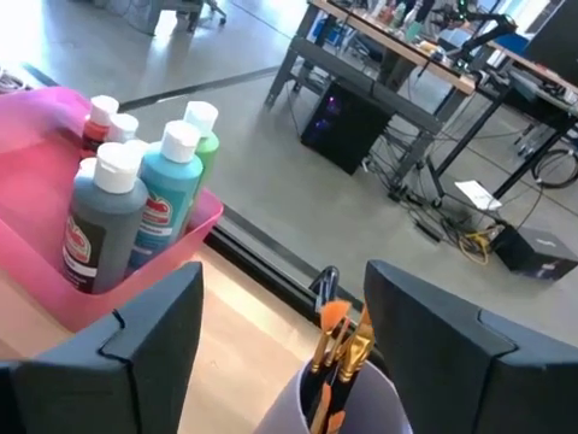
distance from pixel 154,71 to pixel 121,91 in feet?
1.5 ft
Next, the distance between pixel 347,338 and pixel 223,164. Measure in feet.
6.7 ft
Now find how far pixel 127,50 is from pixel 573,57. Measure in feet.
9.4 ft
camera to pixel 121,91 distance pls
Measure in feet.
7.5 ft
